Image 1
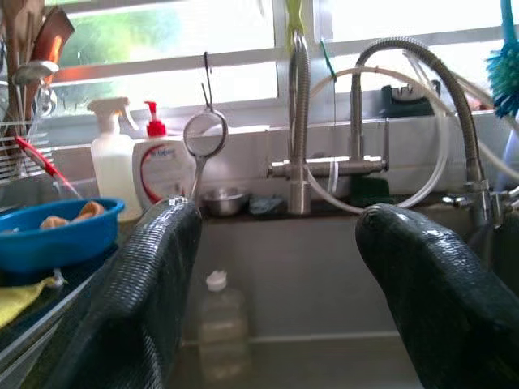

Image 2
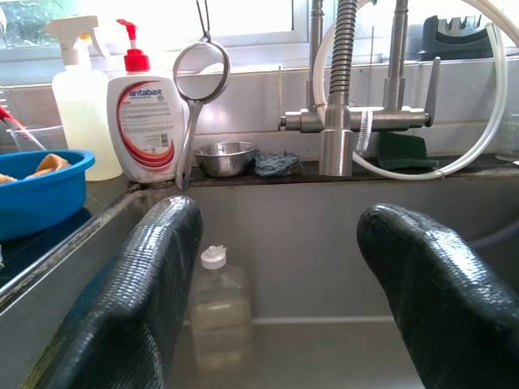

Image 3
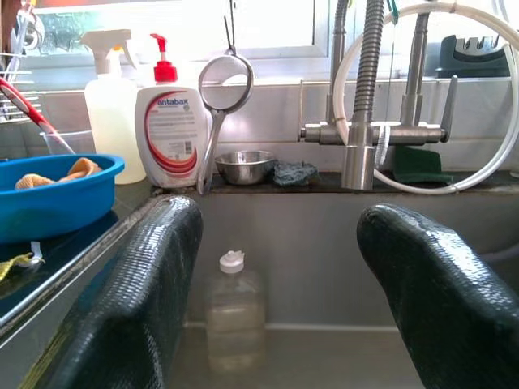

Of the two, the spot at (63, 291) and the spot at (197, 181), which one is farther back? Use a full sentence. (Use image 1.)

In terms of distance to the camera, between the spot at (63, 291) and the spot at (197, 181) the larger belongs to the spot at (197, 181).

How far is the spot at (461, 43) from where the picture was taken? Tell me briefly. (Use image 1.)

The depth of the spot at (461, 43) is 511 mm.

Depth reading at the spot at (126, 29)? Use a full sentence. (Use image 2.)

Along the camera's viewing axis, the spot at (126, 29) is 371 mm out.

